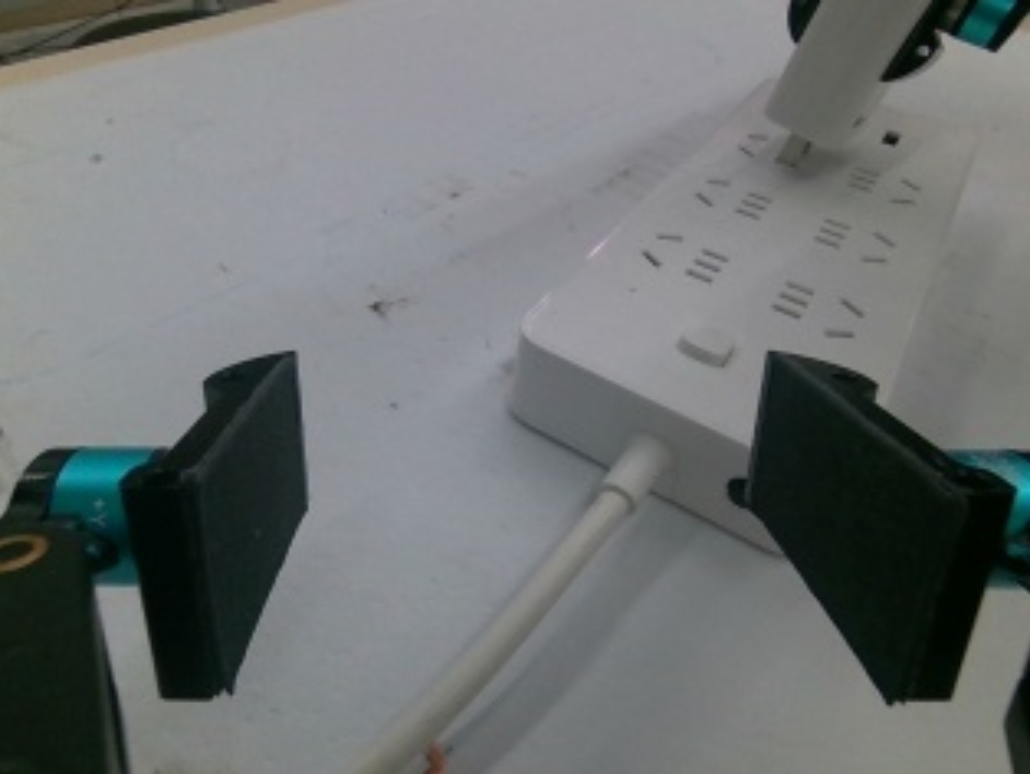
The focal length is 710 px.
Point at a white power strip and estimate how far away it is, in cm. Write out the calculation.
Position in the image: (769, 257)
Opposite edges: (629, 216), (899, 359)
Size in the image = sqrt((899 - 629)**2 + (359 - 216)**2) = 306 px
Physical size ~ 8.5 cm
Distance from the camera = focal length * physical size / size in the image = 710 * 8.5 / 306 = 19.7 cm
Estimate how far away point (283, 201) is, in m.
0.28
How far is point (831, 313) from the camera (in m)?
0.19
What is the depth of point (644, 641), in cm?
15.6
